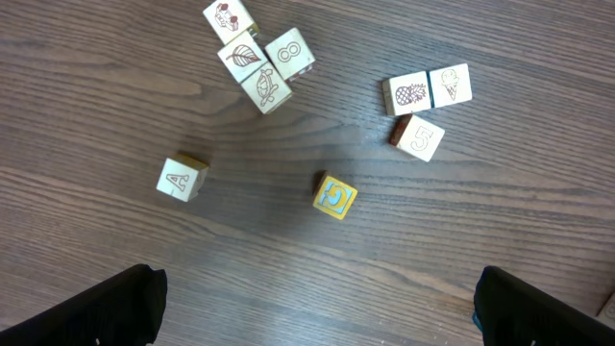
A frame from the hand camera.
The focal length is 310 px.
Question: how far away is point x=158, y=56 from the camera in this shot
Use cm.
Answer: Around 28 cm.

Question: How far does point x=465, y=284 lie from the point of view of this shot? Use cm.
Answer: Close to 31 cm.

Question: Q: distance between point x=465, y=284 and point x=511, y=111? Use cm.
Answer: Roughly 17 cm in a straight line.

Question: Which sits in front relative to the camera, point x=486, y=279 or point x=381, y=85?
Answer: The closer one is point x=486, y=279.

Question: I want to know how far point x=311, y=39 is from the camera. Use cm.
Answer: Close to 27 cm.

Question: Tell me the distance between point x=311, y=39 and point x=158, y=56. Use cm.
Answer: Best guess: 14 cm.

